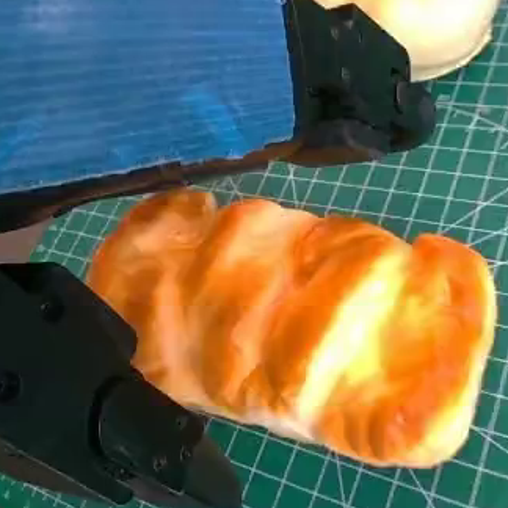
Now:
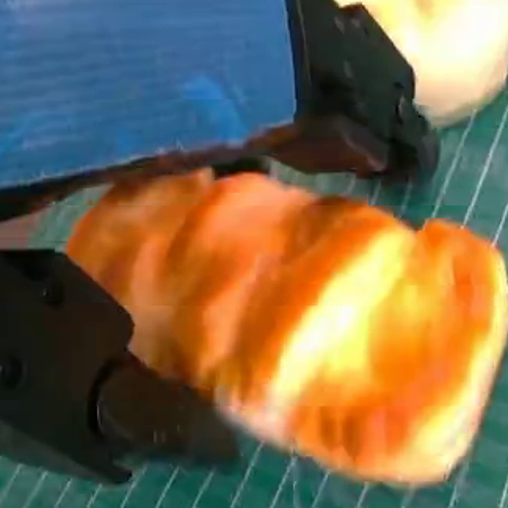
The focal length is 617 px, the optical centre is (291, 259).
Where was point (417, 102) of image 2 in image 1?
[413, 73]
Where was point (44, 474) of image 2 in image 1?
hidden
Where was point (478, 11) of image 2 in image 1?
out of view
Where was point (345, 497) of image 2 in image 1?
hidden
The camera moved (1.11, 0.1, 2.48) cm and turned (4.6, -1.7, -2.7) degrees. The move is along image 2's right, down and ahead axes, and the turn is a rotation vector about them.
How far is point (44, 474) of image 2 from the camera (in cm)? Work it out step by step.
Same point in image 1: hidden, so can't triangulate
Estimated depth: about 17.0 cm
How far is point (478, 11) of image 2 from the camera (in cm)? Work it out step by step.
Same point in image 1: out of view, so can't triangulate
Estimated depth: about 16.9 cm
